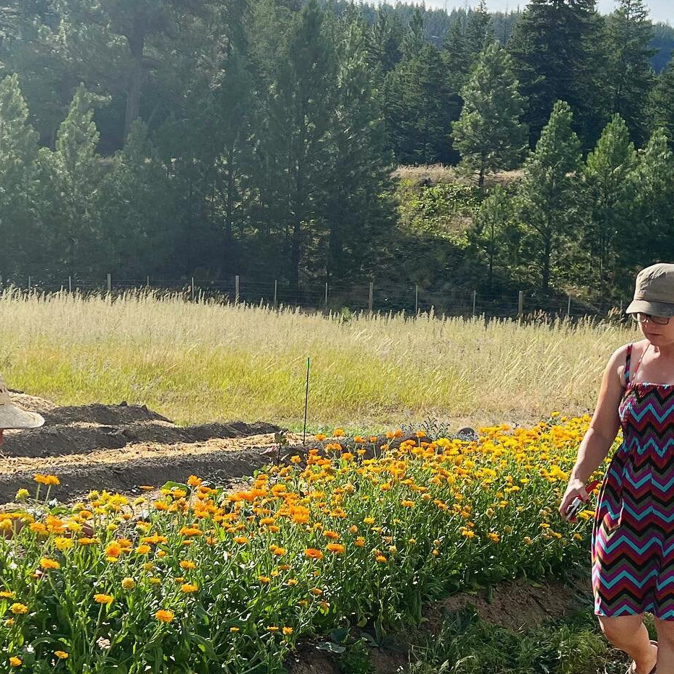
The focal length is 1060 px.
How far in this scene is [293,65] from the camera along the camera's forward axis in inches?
1366

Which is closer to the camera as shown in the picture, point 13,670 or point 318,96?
point 13,670

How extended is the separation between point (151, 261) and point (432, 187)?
58.2 feet

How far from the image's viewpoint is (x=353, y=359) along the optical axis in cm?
1261

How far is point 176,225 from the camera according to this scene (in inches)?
1324

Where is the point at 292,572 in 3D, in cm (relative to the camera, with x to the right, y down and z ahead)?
(-16, 84, 375)

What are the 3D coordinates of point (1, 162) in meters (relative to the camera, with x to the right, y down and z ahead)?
(-10.15, -5.29, 31.83)

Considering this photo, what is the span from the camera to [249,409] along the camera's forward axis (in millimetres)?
11138

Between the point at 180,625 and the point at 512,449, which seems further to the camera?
the point at 512,449

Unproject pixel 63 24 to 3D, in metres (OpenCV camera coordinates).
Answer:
(-9.22, -10.53, 35.51)

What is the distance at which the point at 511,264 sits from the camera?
37930mm

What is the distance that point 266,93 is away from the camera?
36.4 m

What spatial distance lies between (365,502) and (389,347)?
28.9 ft

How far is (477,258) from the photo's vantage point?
1549 inches

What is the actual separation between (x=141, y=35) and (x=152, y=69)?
1.34 meters

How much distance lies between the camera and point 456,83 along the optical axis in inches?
2357

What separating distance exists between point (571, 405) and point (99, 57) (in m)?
28.2

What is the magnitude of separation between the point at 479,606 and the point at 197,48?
35537mm

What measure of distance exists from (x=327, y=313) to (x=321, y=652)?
69.6 ft

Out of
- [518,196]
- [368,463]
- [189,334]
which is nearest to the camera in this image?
[368,463]

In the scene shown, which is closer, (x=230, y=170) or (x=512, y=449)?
(x=512, y=449)

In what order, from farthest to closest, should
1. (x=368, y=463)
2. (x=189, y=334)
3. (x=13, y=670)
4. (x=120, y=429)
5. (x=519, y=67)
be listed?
1. (x=519, y=67)
2. (x=189, y=334)
3. (x=120, y=429)
4. (x=368, y=463)
5. (x=13, y=670)

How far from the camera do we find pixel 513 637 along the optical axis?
4.60 meters
